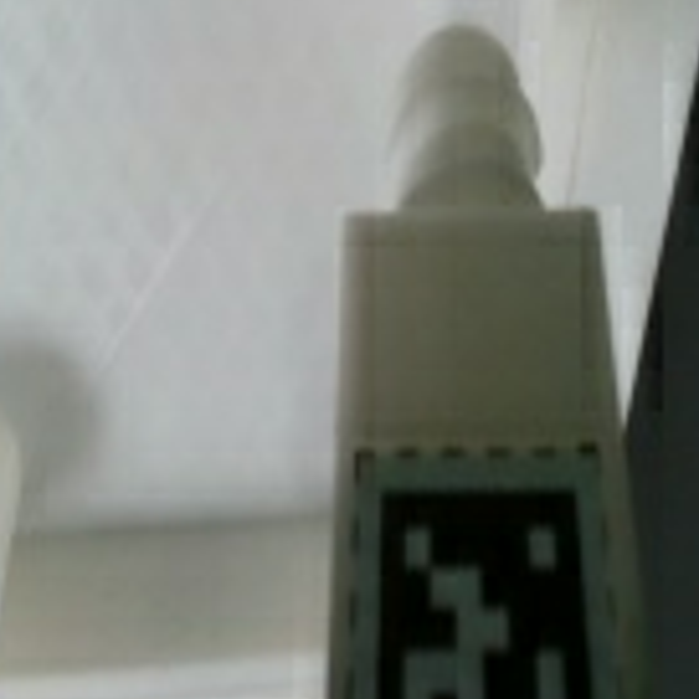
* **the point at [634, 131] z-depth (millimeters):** 150
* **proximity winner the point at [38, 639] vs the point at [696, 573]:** point at [38, 639]
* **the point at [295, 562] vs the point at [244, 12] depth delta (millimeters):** 53
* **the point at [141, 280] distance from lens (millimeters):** 192
